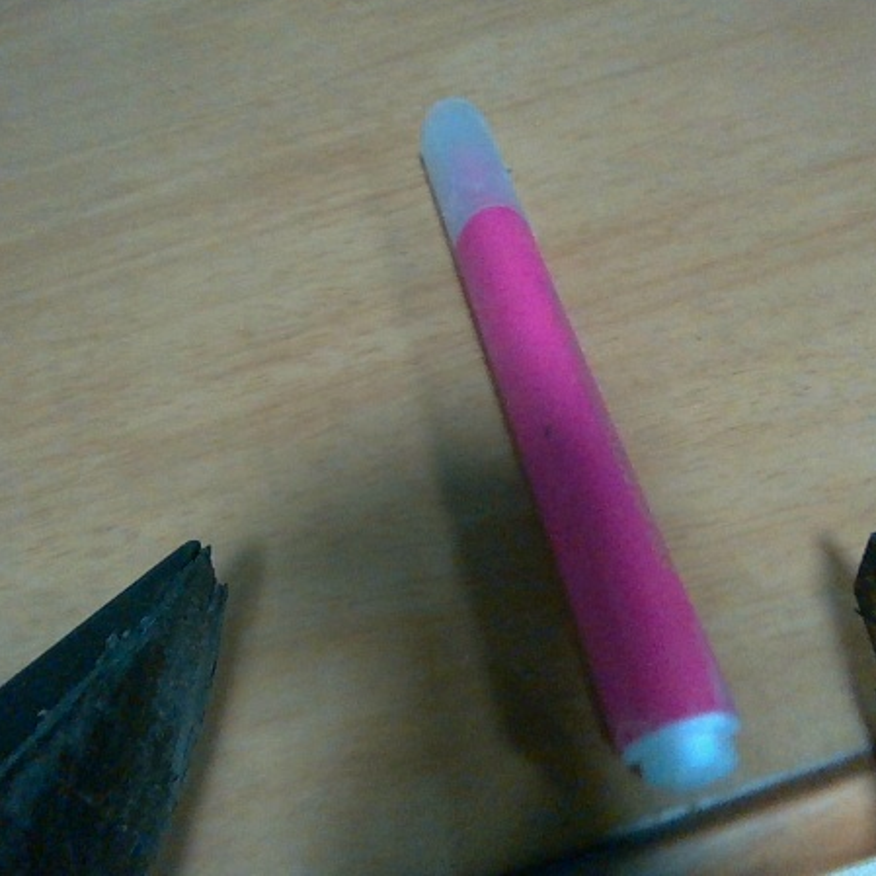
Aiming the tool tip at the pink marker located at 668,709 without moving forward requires 1.7 cm to the right and 0.7 cm down.
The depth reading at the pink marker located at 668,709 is 9.3 cm.
